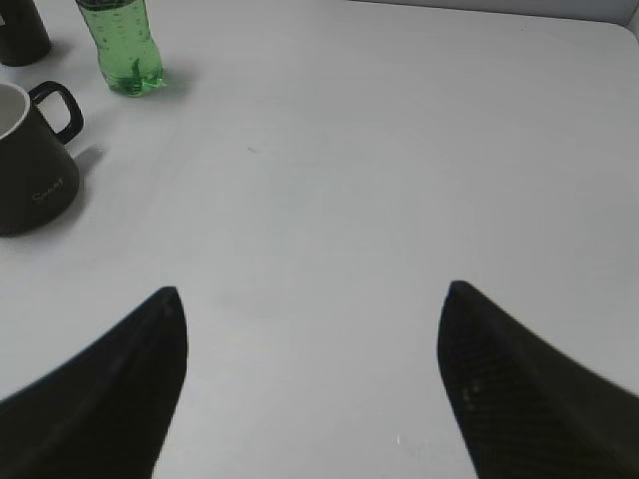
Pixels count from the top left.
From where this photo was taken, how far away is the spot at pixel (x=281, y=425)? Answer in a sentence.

The depth of the spot at pixel (x=281, y=425) is 12.1 inches.

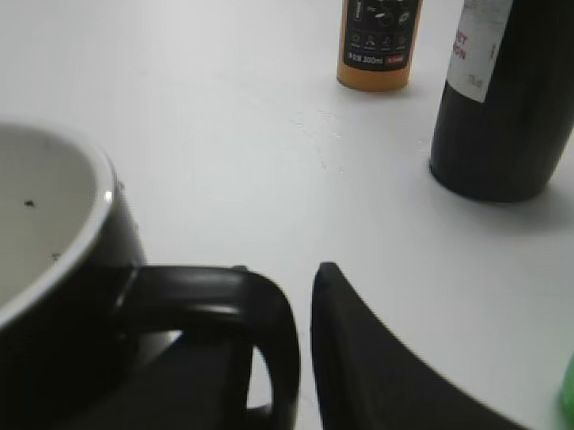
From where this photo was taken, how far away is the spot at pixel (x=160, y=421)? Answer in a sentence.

The depth of the spot at pixel (x=160, y=421) is 2.5 inches.

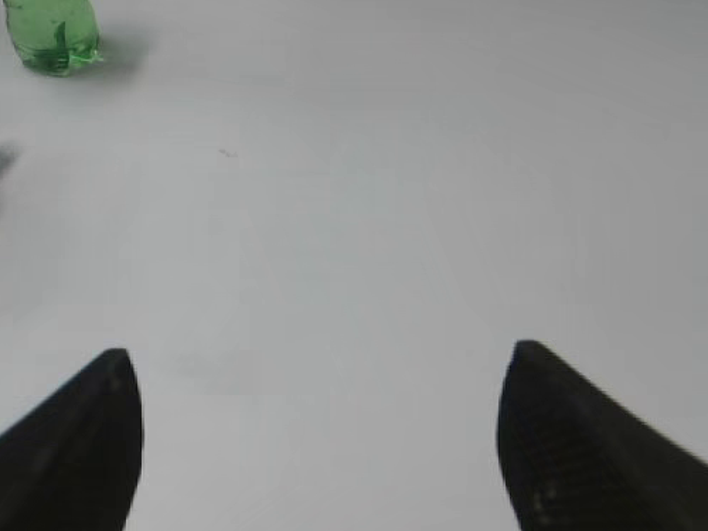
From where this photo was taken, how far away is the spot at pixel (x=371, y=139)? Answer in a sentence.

The depth of the spot at pixel (x=371, y=139) is 18.4 inches.

